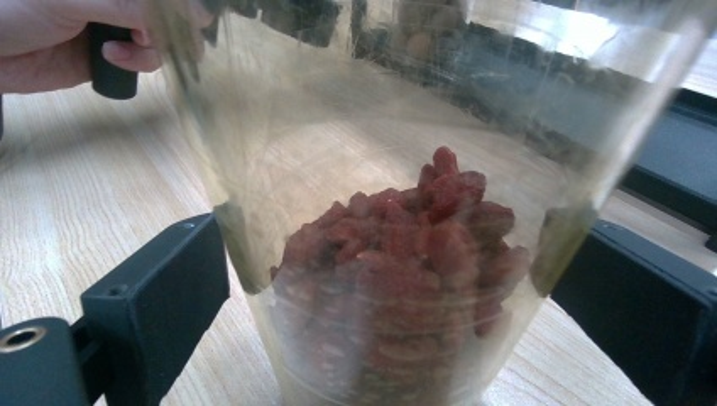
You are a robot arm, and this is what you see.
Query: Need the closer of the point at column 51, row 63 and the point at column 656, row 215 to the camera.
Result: The point at column 656, row 215.
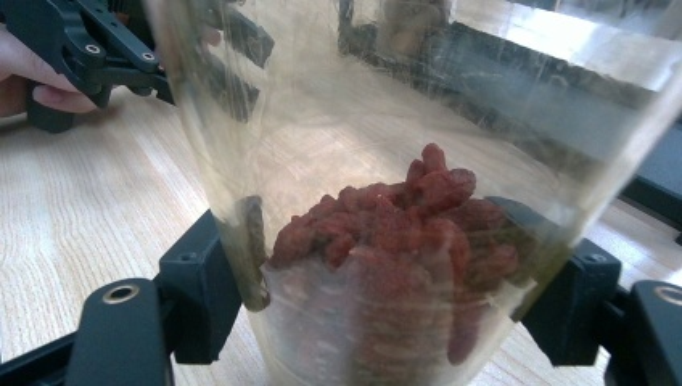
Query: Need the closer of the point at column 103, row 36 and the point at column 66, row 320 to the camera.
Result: The point at column 66, row 320.
